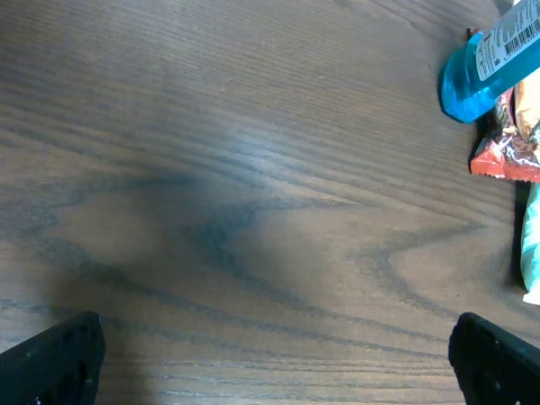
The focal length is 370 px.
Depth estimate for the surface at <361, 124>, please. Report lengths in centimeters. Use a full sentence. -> From where the picture was taken, the surface at <361, 124> is about 27.1 centimeters away.
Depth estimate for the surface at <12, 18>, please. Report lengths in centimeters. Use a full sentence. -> From where the picture was taken, the surface at <12, 18> is about 20.9 centimeters away.
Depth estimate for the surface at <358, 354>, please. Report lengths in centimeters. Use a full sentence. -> From where the picture was taken, the surface at <358, 354> is about 21.3 centimeters away.
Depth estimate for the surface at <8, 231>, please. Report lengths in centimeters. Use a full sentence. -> From where the picture was taken, the surface at <8, 231> is about 17.5 centimeters away.
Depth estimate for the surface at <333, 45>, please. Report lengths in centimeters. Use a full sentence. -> From where the picture was taken, the surface at <333, 45> is about 28.8 centimeters away.
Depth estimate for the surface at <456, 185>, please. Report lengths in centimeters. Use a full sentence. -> From where the picture was taken, the surface at <456, 185> is about 28.4 centimeters away.
